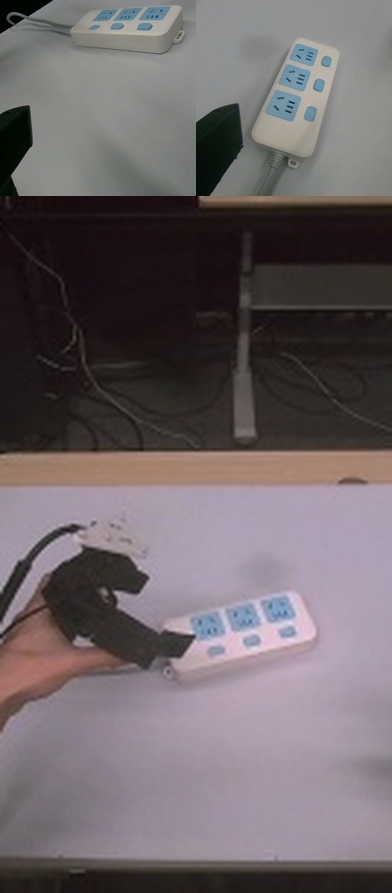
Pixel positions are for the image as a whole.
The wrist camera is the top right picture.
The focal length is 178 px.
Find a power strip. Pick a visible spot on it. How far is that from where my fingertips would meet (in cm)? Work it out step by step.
Where the fingertips would meet: pixel (324, 110), depth ≈ 11.4 cm
Power strip: pixel (296, 98), depth ≈ 21.6 cm
Forward = object depth − fingertip depth = 21.6 − 11.4 = 10.2 cm
Right of the fingertips ≈ -2.4 cm
Down from the fingertips ≈ -0.7 cm
Total distance = √(forward² + right² + down²) = √(10.2² + (-2.4)² + (-0.7)²) = 10.5 cm
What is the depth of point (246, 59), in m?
0.271
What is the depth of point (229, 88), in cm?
24.5
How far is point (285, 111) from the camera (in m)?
0.208
